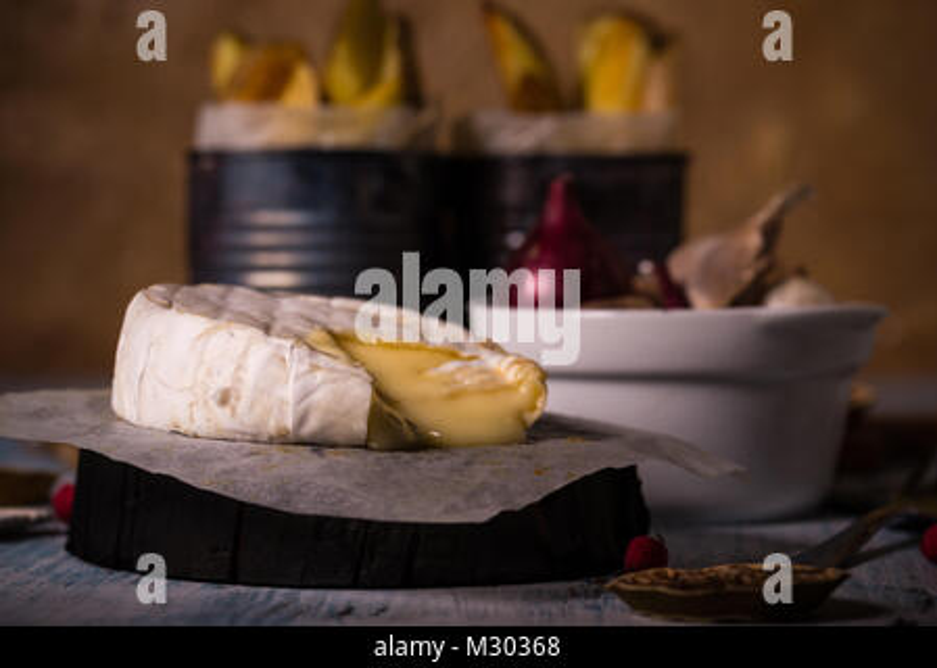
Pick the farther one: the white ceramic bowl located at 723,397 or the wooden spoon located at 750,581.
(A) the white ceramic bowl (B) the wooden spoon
A
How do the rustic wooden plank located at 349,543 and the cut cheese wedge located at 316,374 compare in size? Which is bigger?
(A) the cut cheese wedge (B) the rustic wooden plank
B
